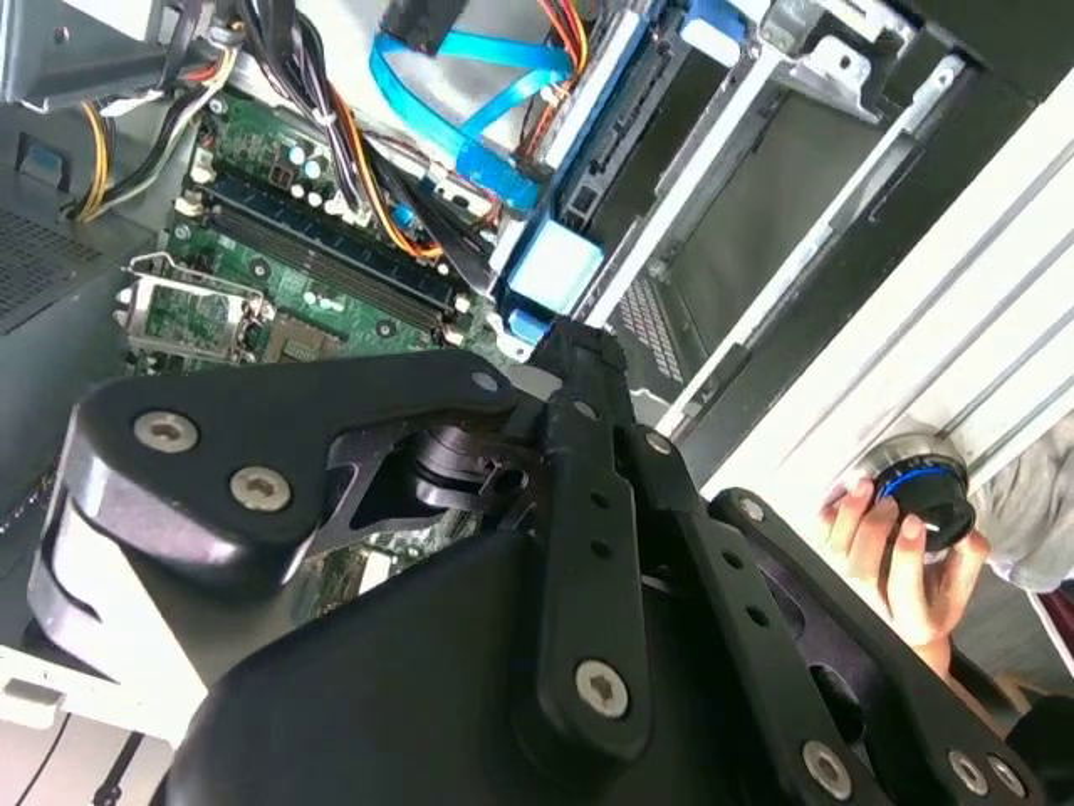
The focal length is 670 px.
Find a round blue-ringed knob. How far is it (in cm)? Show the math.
Location: (927, 487)
Endpoints: (888, 441), (963, 537)
Apparent span = sqrt((963 - 888)^2 + (537 - 441)^2) = 122 px
Physical span ≈ 7.3 cm
Distance = focal length * physical span / apparent span = 670 * 7.3 / 122 = 40.1 cm
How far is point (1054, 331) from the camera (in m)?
0.400
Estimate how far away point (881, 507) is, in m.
0.423
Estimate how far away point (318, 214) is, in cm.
34.1
